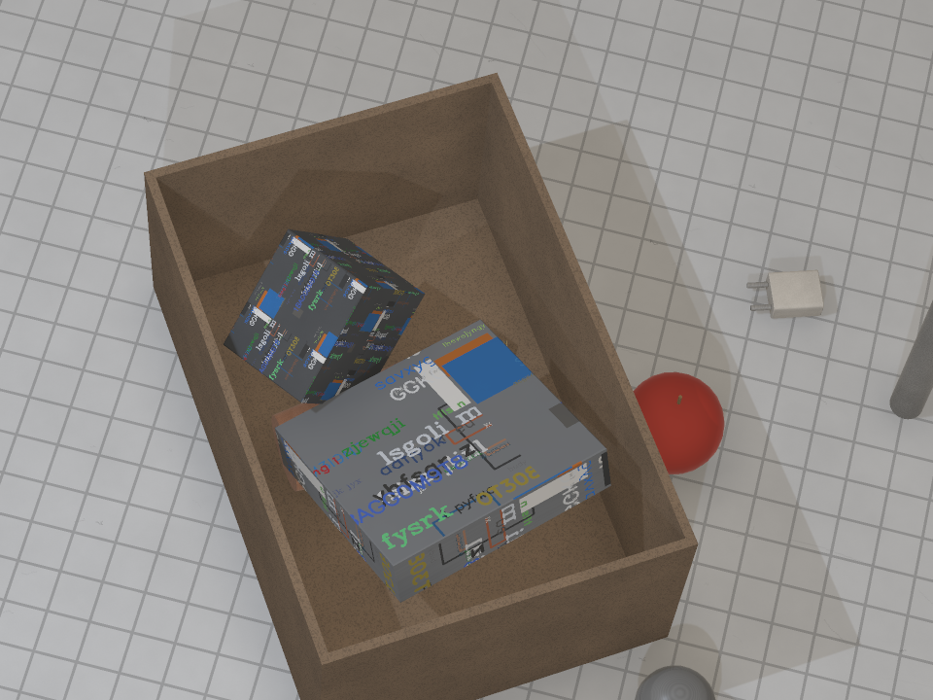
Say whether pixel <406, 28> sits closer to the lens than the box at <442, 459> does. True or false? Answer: false
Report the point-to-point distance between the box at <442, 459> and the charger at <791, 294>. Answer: about 0.36 meters
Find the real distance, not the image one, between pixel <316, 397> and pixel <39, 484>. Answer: about 0.24 meters
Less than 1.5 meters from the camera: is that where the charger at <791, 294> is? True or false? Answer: false
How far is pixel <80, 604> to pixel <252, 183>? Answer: about 0.32 meters
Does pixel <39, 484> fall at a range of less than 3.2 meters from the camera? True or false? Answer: true
